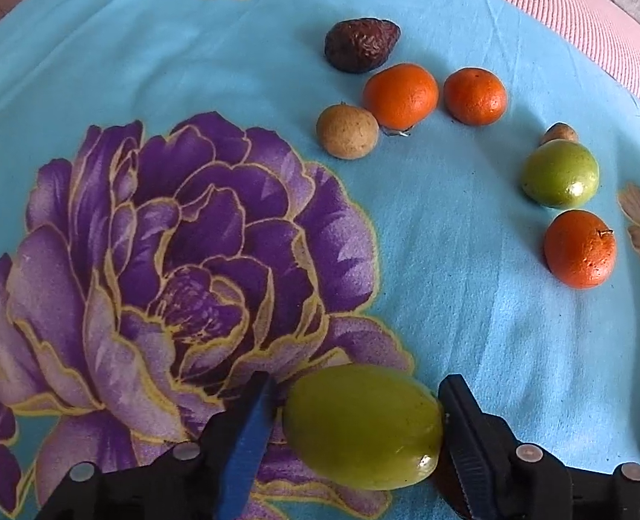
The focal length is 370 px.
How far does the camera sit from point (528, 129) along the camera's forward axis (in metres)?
0.196

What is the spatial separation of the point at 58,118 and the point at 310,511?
0.205 meters

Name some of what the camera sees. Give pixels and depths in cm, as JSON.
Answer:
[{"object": "green fruit", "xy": [363, 426], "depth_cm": 9.3}]

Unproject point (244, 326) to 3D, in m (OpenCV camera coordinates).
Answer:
(-0.027, 0.023, 0.126)

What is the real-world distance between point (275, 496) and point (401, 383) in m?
0.058

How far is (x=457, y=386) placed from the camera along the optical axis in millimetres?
102

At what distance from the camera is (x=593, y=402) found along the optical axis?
0.132 meters

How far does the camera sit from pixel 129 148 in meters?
0.142

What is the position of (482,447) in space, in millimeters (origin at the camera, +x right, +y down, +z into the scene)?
(38, 45, 74)

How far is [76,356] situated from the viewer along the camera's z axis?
4.32 inches

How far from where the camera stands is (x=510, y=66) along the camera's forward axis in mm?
219

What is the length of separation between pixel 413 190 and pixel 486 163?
53mm

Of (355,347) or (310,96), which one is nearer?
(355,347)

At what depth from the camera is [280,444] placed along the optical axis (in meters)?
0.113

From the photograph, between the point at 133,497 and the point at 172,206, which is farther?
the point at 172,206

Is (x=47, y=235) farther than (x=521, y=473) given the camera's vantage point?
Yes

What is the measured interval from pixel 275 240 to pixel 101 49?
166mm

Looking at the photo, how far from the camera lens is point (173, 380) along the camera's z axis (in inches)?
4.52
